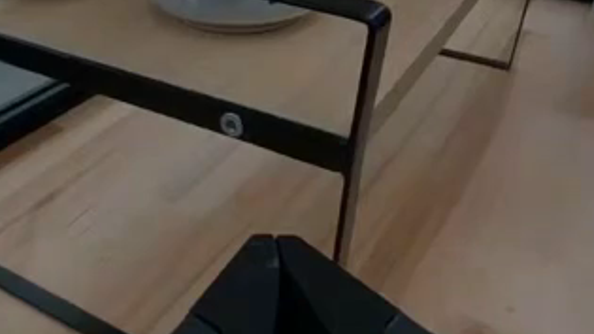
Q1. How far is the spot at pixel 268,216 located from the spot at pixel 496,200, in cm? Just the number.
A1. 13.9

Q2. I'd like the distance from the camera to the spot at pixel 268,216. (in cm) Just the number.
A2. 35.8

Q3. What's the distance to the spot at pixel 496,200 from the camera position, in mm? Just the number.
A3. 385

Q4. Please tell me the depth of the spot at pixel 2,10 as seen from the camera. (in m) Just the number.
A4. 0.217

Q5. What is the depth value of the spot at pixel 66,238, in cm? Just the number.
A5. 33.1

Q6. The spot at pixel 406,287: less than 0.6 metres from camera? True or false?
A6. true

